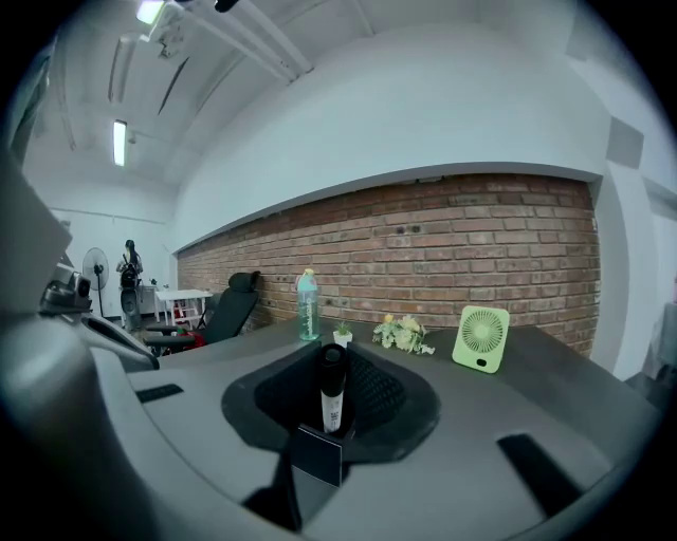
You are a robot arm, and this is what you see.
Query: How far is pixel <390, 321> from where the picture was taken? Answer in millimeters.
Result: It's about 549 millimetres away.
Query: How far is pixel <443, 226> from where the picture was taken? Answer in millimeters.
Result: It's about 623 millimetres away.
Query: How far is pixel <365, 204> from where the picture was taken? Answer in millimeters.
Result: It's about 792 millimetres away.
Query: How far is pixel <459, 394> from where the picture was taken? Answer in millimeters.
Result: It's about 239 millimetres away.
